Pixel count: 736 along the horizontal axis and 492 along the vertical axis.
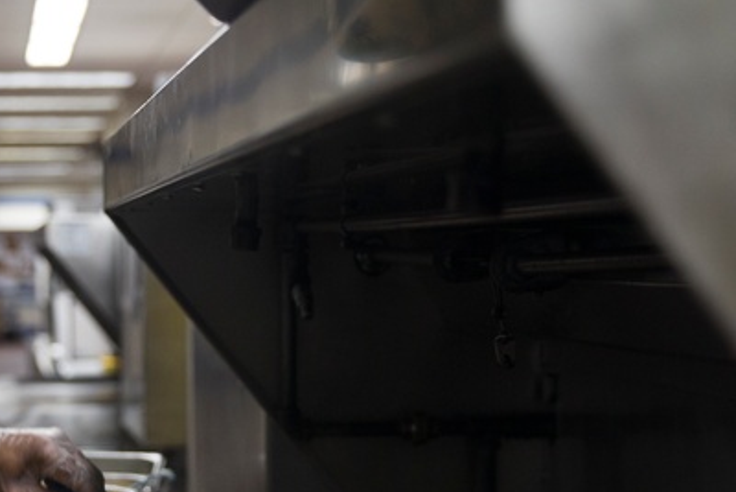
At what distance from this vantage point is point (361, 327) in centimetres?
211

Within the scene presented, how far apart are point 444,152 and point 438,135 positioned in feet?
0.32

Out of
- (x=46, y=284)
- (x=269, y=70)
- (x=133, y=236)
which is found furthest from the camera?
(x=46, y=284)

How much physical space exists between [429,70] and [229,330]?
4.96 ft

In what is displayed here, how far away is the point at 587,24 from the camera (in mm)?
480

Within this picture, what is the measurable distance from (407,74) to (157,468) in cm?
259

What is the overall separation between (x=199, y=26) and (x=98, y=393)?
9.40 feet

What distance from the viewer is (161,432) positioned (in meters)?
4.71

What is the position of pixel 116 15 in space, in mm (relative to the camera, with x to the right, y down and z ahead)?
(-1692, -1555, 8820)

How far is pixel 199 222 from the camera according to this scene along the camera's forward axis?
79.8 inches

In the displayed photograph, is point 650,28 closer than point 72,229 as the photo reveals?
Yes

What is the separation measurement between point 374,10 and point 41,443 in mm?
1478

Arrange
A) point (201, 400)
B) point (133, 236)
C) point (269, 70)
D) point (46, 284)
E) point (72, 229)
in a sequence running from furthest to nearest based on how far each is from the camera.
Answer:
point (46, 284) → point (72, 229) → point (201, 400) → point (133, 236) → point (269, 70)

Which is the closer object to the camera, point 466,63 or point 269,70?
point 466,63

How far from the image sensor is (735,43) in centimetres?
49

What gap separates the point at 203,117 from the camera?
44.3 inches

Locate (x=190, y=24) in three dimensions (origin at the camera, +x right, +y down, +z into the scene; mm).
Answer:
(-1239, -1536, 9170)

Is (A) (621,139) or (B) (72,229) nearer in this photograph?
(A) (621,139)

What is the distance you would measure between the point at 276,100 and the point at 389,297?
129 centimetres

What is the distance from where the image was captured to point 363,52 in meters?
0.69

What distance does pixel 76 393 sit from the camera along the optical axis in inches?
294

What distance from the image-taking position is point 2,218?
969 inches

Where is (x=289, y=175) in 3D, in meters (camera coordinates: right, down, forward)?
(-0.10, -0.09, 1.67)
